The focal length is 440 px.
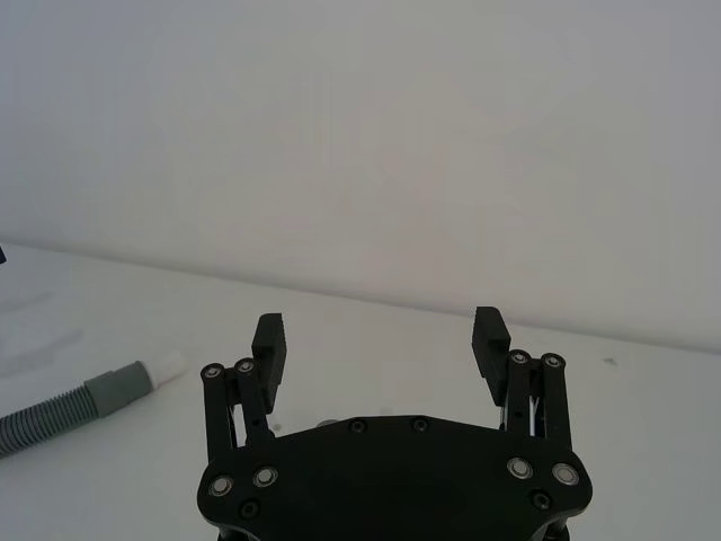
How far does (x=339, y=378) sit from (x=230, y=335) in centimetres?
10.9

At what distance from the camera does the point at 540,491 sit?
0.328ft

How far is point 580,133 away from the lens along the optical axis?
0.353 meters

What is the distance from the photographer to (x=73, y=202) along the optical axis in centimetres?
52.1

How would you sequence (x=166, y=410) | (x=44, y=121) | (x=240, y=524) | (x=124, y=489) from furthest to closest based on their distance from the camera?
1. (x=44, y=121)
2. (x=166, y=410)
3. (x=124, y=489)
4. (x=240, y=524)

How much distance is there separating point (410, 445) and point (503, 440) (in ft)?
0.077

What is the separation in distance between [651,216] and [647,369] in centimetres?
13.2

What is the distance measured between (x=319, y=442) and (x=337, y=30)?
1.186ft

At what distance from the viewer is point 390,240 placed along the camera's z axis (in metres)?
0.442

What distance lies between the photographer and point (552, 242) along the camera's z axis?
16.03 inches

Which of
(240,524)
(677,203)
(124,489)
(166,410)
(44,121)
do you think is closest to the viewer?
(240,524)

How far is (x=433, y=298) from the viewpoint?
0.464 m

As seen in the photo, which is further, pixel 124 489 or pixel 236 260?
pixel 236 260

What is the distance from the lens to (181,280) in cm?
47.3

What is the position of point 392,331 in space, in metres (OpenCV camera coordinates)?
(0.028, 0.057, 0.413)

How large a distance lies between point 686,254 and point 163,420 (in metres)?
0.447

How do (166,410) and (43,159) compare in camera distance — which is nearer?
(166,410)

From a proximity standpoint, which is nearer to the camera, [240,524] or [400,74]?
[240,524]

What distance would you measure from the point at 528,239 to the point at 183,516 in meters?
0.346

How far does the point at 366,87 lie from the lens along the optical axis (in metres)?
0.380

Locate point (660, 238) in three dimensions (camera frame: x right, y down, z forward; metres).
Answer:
(0.261, -0.028, 0.385)

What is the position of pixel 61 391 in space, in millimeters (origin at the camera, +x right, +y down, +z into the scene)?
(-229, 92, 334)

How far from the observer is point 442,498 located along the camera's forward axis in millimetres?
97
